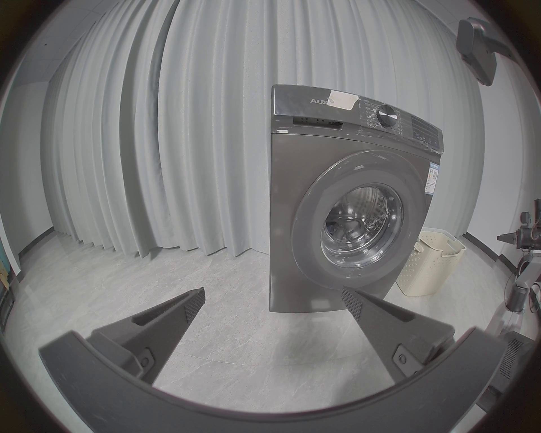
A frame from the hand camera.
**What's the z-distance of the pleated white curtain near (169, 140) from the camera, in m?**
It's roughly 0.714 m from the lens.

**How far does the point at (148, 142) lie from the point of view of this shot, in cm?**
About 66.4 cm from the camera.

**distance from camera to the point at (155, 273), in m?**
Estimated at 0.785 m.

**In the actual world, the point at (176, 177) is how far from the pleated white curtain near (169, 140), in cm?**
Somewhere around 23.3 cm.

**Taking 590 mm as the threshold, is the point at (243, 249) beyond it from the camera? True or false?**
true

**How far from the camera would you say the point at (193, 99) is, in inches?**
Somewhere near 24.3 in.

